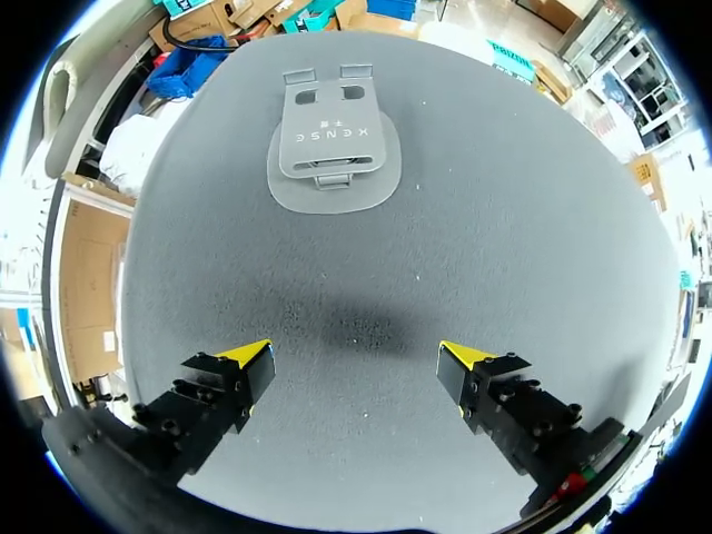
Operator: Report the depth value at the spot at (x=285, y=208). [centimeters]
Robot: 12.9
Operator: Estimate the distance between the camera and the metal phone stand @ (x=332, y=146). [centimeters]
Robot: 11.5
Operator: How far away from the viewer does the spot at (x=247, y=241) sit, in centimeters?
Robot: 12.7
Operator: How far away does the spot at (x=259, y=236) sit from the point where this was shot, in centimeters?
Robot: 12.7
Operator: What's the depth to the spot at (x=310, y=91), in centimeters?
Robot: 12.2
